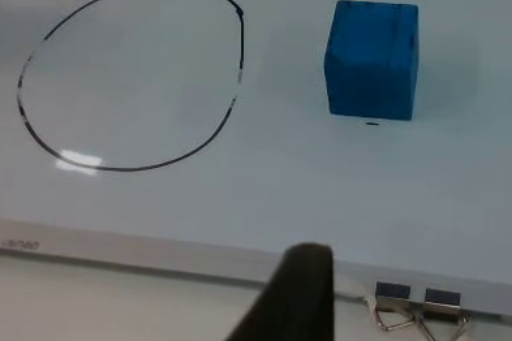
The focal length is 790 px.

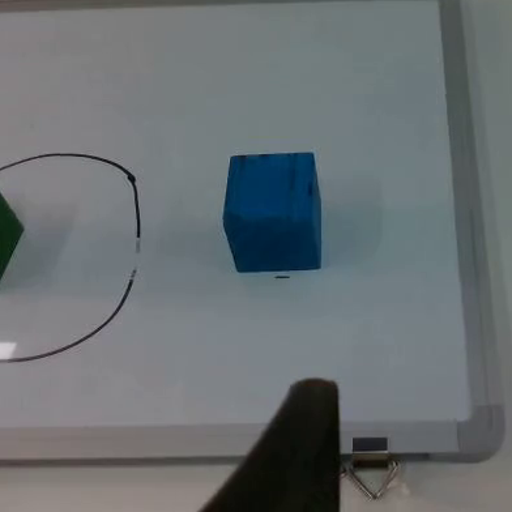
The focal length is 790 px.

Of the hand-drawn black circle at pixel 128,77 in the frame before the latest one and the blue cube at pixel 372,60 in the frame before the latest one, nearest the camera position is the blue cube.
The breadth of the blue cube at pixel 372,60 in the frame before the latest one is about 0.051 m.
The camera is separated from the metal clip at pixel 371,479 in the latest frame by 0.387 m.
